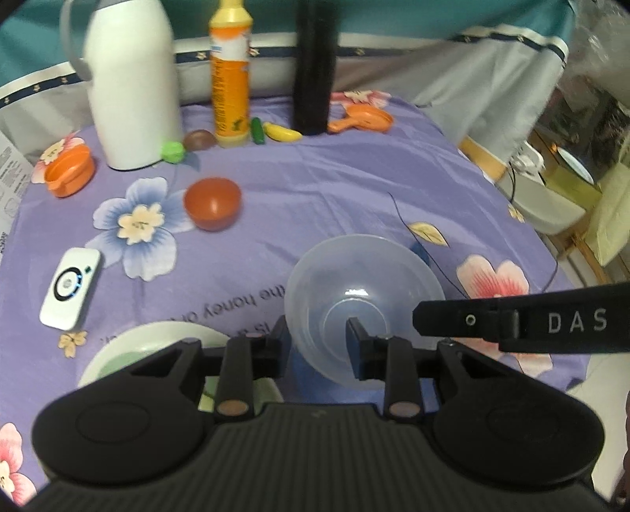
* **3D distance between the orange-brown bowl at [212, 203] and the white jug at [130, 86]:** 0.204 meters
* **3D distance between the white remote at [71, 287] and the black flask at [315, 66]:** 0.426 meters
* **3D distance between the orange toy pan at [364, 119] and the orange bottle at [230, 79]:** 0.269 meters
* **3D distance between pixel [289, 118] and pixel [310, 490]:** 0.527 meters
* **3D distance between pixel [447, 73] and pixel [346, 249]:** 0.620 meters
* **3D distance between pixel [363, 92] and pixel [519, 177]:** 0.416 meters
